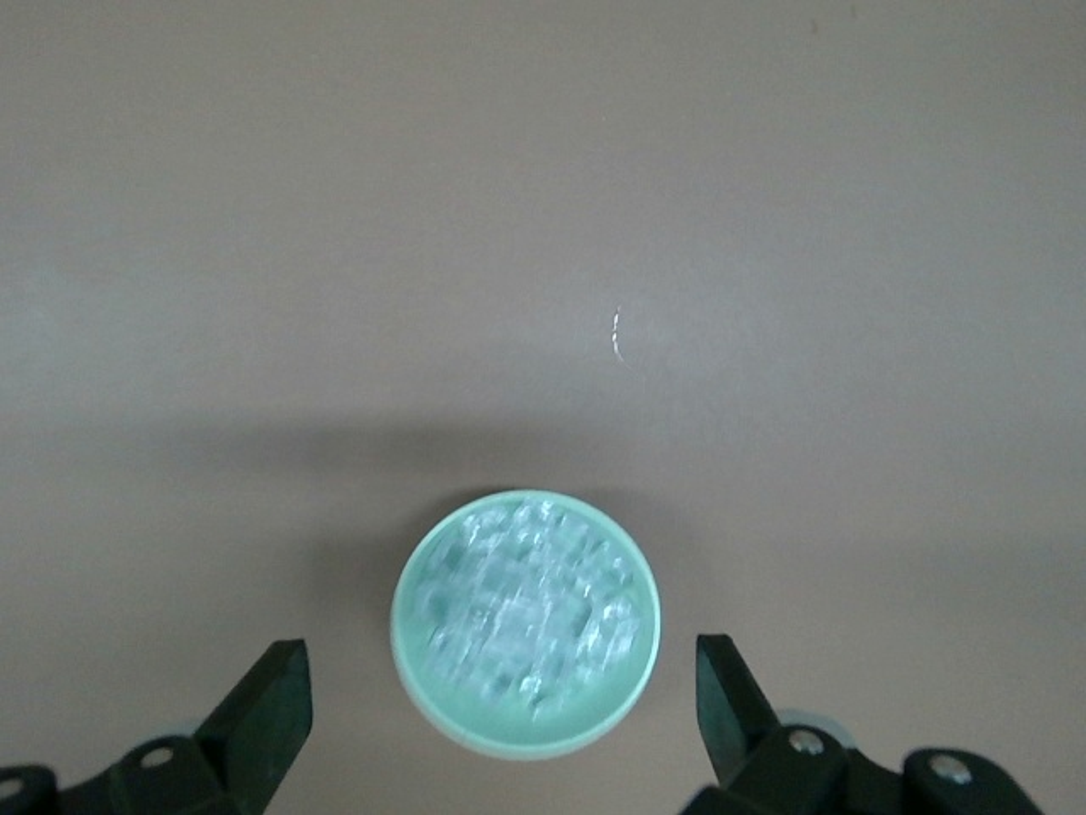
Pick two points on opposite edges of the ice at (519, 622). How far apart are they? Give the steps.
True span ≈ 11.1 cm
Edges: (482, 699), (573, 515)
Apparent span = √((573 - 482)² + (699 - 515)²) = 205 px
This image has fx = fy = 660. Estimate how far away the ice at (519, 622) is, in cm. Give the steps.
Depth = focal length · true span / apparent span = 660 · 11.1 / 205 = 35.7 cm
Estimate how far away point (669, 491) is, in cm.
38.0
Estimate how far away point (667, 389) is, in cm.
37.8
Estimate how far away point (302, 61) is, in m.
0.369
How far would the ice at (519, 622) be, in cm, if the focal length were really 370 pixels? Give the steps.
Depth = focal length · true span / apparent span = 370 · 11.1 / 205 = 20.0 cm
